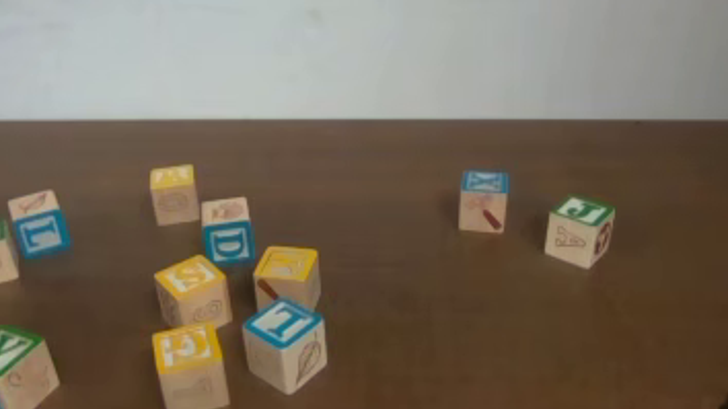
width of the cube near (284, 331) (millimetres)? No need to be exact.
45 mm
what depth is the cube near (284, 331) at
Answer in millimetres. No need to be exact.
325 mm
